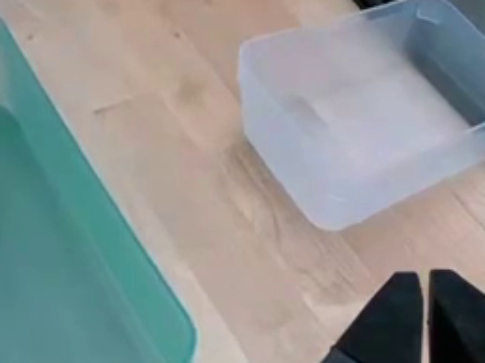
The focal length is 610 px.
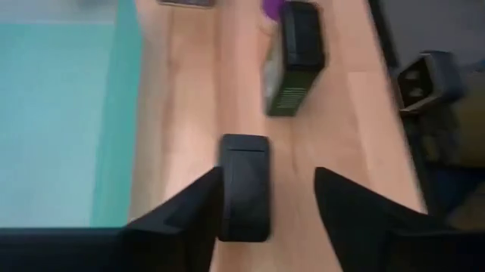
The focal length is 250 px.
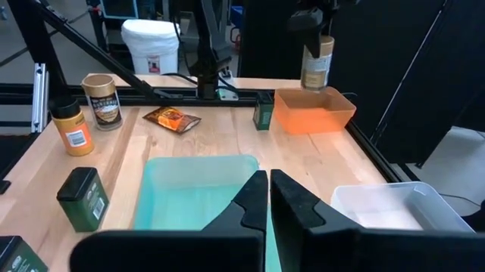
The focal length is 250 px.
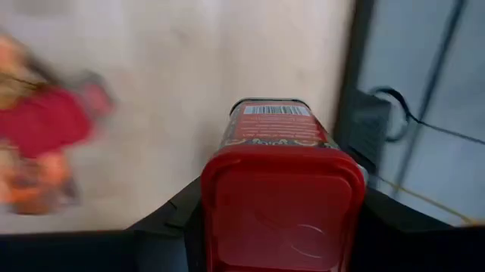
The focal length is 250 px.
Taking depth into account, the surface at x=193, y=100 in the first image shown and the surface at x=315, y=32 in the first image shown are 10.0 cm apart.
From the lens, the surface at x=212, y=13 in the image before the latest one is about 56.1 cm away.
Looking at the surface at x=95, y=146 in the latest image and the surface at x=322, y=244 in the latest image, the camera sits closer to the surface at x=322, y=244 in the latest image.
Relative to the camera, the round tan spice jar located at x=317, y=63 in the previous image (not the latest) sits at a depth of 50.5 cm.
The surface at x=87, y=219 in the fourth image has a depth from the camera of 33.2 cm.
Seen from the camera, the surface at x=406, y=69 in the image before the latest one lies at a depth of 133.9 cm.
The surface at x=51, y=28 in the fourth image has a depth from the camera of 23.5 cm.
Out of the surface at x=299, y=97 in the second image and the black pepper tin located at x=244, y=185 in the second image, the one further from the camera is the surface at x=299, y=97 in the second image.
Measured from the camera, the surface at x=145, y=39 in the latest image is 25.6 cm away.
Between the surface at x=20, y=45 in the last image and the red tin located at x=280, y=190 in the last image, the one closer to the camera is the red tin located at x=280, y=190 in the last image.
